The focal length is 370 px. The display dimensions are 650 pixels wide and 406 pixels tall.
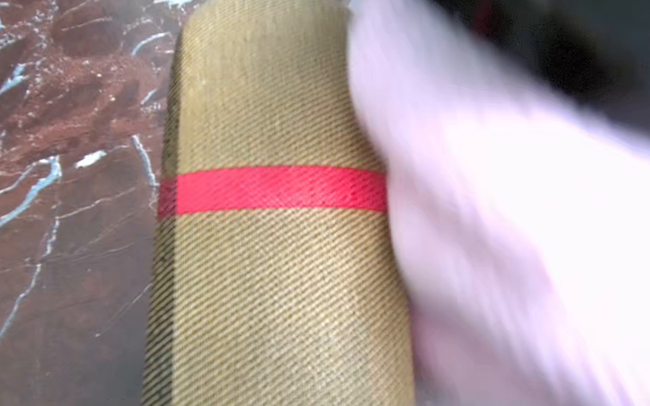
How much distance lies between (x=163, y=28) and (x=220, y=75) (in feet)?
0.313

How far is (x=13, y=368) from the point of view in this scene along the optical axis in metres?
0.105

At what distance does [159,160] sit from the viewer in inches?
5.39

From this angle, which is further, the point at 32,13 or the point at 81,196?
the point at 32,13

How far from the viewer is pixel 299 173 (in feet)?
0.271

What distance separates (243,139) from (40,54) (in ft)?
0.456

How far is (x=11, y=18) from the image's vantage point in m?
0.163

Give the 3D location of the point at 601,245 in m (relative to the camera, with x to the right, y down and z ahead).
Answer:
(0.039, 0.006, 0.057)

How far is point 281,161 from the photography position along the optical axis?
0.272ft

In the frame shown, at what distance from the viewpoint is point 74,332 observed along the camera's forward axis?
0.110 m

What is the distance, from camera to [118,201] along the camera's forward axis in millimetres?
130

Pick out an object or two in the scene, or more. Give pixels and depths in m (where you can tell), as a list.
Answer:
- pink cloth (552, 249)
- eyeglass case (280, 307): 0.072 m

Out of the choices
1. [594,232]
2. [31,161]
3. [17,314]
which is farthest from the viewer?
[31,161]

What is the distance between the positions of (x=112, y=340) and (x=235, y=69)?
0.292ft

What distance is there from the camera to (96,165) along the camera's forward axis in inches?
5.32

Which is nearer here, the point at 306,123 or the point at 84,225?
the point at 306,123

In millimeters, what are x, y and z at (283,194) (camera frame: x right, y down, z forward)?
(-10, -2, 80)

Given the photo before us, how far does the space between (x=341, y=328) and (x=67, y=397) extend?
95mm
